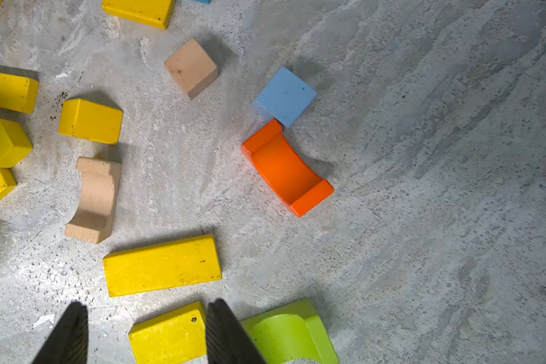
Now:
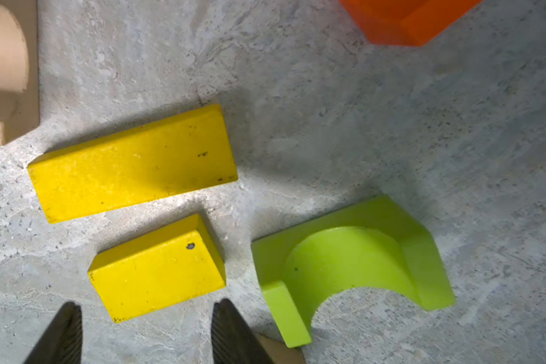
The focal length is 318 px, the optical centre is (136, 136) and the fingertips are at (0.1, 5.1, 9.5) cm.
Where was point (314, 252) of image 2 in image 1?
[267, 330]
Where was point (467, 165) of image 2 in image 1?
[348, 284]
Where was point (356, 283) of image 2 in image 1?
[295, 355]
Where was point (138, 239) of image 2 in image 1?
[161, 316]
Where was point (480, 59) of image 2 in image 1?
[343, 225]
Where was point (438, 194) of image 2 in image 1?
[336, 301]
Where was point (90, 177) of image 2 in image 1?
[139, 269]
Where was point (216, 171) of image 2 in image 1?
[209, 271]
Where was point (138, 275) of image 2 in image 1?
[160, 339]
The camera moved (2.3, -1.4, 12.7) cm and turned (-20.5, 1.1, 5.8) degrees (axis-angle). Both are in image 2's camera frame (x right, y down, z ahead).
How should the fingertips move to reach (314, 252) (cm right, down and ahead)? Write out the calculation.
In image 1: (267, 330)
Lens distortion: small, but non-square pixels can throw off triangulation
Depth ≈ 13.8 cm
Right of the camera ≈ 7.7 cm
Down from the camera ≈ 4.7 cm
From the fingertips = (right, down, depth) - fingertips = (7.7, 4.7, 13.8) - (0.1, 5.1, 9.5) = (7.6, -0.4, 4.3) cm
Between the fingers? no
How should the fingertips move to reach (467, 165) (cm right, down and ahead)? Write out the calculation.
In image 1: (348, 284)
Lens distortion: small
Without the rotation = (348, 284) rotated by (20.5, -1.1, -5.8) degrees = (330, 141)
Shift in x = 330 - 467 = -137 px
Pixels from centre = 330 - 136 = 194 px
Depth = (focal length * move right - pixels from centre * move ahead) / shift = (318 * 2.3 - 194 * 12.7) / (-137) = (731.4 - 2463.8) / (-137) = -1732.4 / (-137) = 12.6 cm
Right of the camera = (x - centre x) * depth / focal length = (467 - 136) * 12.6 / 318 = 13.1 cm
Down from the camera = (y - centre y) * depth / focal length = (165 - 136) * 12.6 / 318 = 1.1 cm
From the fingertips = (right, down, depth) - fingertips = (13.1, 1.1, 12.6) - (0.1, 5.1, 9.5) = (13.0, -4.0, 3.1) cm
Between the fingers? no
